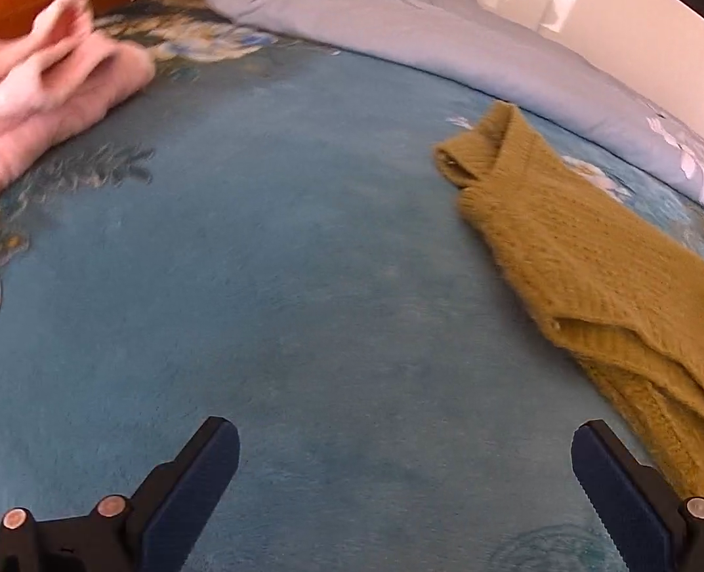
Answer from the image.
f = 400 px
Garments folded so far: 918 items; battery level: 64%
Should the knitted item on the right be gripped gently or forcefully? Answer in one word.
Gently
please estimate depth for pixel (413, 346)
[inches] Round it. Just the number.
7
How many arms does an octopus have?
Eight arms
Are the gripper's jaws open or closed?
Open
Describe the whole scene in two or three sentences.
A blue, flower-patterned cloth surface fills most of the view, with a mustard-brown knitted item lying on the right and a soft pink cloth at the upper left. A pale greyish-lilac fabric runs along the far edge. Two dark gripper fingers reach in from the bottom corners.
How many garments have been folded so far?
918 items
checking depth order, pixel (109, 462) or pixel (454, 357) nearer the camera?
pixel (109, 462)
